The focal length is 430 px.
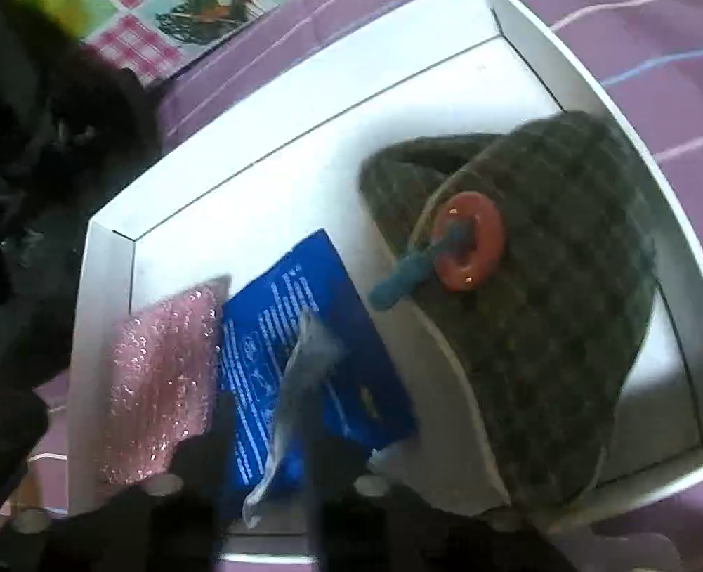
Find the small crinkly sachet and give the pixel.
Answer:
[297, 395]

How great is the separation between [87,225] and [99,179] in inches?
1.33

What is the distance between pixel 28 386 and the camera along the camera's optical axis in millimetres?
262

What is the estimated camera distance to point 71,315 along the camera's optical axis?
0.771 feet

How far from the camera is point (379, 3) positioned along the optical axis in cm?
23.6

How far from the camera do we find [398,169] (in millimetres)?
136

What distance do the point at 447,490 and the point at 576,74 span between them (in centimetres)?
13.7

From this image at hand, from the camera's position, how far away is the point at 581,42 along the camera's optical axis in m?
0.15

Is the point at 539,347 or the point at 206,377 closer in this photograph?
the point at 539,347

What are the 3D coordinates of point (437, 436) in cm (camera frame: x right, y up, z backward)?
(3.0, -4.8, -13.3)

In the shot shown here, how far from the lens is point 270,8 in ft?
1.00

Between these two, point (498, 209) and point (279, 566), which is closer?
point (498, 209)

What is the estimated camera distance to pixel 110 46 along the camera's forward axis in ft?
0.97

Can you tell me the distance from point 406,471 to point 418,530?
6.4 centimetres

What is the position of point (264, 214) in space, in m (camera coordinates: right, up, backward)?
(-0.043, 0.036, -0.211)

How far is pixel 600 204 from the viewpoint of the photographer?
0.294 ft

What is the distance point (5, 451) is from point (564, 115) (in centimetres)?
17.9

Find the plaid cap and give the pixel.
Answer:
(550,283)

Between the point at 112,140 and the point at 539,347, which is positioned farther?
the point at 112,140
